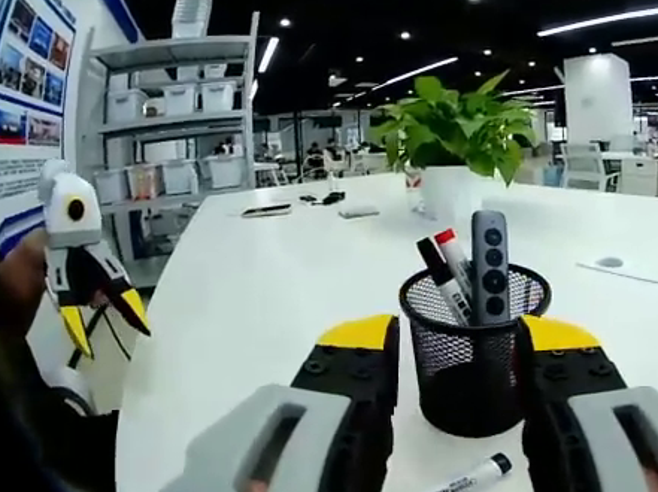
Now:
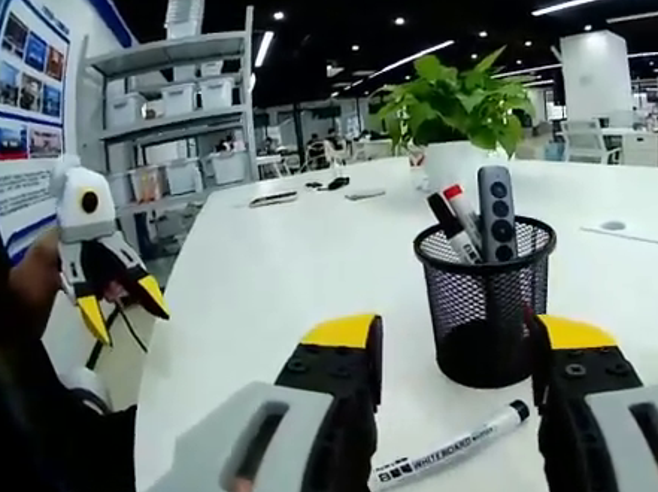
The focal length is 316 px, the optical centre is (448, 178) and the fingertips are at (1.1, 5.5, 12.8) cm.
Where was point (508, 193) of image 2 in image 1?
[502, 239]
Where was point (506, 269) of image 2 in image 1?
[496, 327]
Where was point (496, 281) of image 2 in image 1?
[484, 337]
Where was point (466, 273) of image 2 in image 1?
[453, 332]
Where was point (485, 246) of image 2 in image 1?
[476, 297]
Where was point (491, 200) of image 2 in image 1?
[485, 248]
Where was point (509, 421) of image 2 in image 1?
[490, 473]
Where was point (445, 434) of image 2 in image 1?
[425, 483]
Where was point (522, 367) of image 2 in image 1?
[509, 415]
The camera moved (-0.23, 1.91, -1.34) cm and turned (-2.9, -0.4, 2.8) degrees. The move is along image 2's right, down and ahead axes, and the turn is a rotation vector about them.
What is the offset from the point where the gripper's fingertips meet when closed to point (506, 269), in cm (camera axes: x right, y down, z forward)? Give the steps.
Match in image 1: (496, 327)
Lens distortion: too large to triangulate
Estimated depth: about 15.6 cm
Right of the camera: about 3.0 cm
Down from the camera: about 4.7 cm
Offset = (right, down, depth) - fingertips = (3.0, 4.7, 15.6) - (1.1, 5.5, 12.8) = (1.9, -0.8, 2.8) cm
Is that point where the fingertips would close? no
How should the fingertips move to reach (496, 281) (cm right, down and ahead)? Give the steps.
Match in image 1: (484, 337)
Lens distortion: too large to triangulate
Estimated depth: about 15.9 cm
Right of the camera: about 2.5 cm
Down from the camera: about 5.4 cm
Offset = (right, down, depth) - fingertips = (2.5, 5.4, 15.9) - (1.1, 5.5, 12.8) = (1.4, -0.1, 3.1) cm
Is that point where the fingertips would close? no
